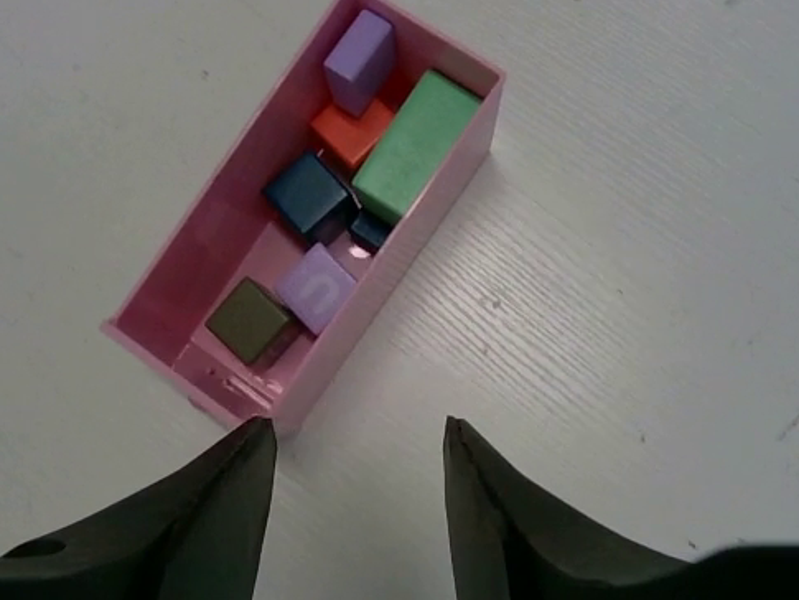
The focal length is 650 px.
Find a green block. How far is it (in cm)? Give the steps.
Location: (439, 109)
Edge pixels: (371, 210), (455, 84)
Size in pixels = sqrt((455 - 371)^2 + (210 - 84)^2) = 151 px
Physical size ≈ 6.1 cm
Depth = focal length * physical size / size in pixels = 650 * 6.1 / 151 = 26.3 cm
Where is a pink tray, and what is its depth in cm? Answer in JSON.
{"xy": [229, 238], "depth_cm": 28.9}
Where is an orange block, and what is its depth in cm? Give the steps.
Location: (350, 137)
Edge pixels: (330, 148), (377, 100)
Size in pixels = sqrt((377 - 330)^2 + (148 - 100)^2) = 67 px
Physical size ≈ 2.9 cm
Depth = focal length * physical size / size in pixels = 650 * 2.9 / 67 = 28.1 cm
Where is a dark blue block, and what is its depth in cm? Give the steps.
Location: (310, 196)
Edge pixels: (285, 170), (341, 231)
Size in pixels = sqrt((341 - 285)^2 + (231 - 170)^2) = 83 px
Physical size ≈ 3.6 cm
Depth = focal length * physical size / size in pixels = 650 * 3.6 / 83 = 28.2 cm
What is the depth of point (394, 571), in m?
0.302
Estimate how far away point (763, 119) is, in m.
0.301
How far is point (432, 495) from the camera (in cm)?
30.3
